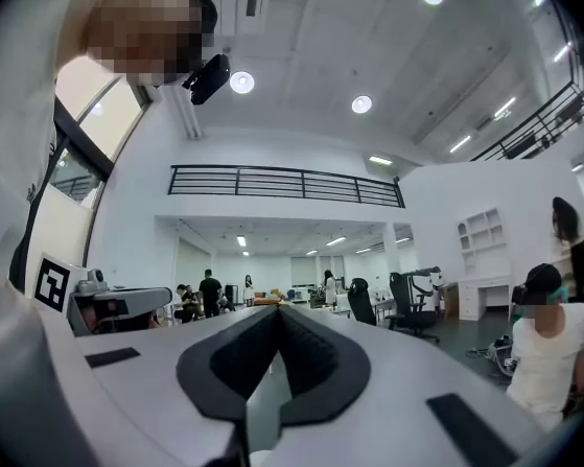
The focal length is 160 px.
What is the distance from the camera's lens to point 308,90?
355.0cm

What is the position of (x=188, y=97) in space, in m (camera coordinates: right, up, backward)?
(-2.252, 3.040, -2.393)

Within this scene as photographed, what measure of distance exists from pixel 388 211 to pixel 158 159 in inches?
217.28

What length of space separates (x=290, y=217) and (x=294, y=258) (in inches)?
179.60

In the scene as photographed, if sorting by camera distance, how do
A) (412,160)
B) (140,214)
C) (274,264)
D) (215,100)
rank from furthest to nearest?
(274,264)
(412,160)
(215,100)
(140,214)

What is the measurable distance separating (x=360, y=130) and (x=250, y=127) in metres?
3.626

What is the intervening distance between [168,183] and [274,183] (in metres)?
2.503

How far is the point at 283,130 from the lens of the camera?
3831 mm

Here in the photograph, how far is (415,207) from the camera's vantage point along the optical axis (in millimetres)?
3673

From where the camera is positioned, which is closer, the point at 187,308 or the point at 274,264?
the point at 187,308

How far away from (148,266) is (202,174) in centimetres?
229.6

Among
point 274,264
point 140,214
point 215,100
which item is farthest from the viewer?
point 274,264

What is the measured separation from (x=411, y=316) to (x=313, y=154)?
4.211 metres

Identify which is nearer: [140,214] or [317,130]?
[140,214]

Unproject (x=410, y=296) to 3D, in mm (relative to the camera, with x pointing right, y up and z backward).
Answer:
(2255, -1193, -2553)

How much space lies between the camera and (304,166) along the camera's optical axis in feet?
12.726

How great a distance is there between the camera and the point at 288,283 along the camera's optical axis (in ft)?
23.194

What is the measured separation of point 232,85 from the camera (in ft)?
7.885

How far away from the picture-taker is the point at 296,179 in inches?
144.32

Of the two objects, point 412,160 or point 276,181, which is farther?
point 412,160

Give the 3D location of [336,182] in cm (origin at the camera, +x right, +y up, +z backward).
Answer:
(116.8, 131.0, -389.8)

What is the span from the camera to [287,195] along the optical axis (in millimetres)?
3565

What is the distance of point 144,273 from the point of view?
2.217m
